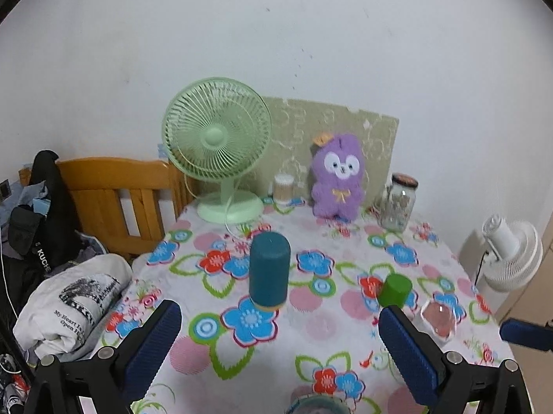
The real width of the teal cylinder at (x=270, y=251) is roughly 5.3 cm.
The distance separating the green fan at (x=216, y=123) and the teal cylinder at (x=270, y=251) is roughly 25.9 cm.
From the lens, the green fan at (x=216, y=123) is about 39.0 cm away.
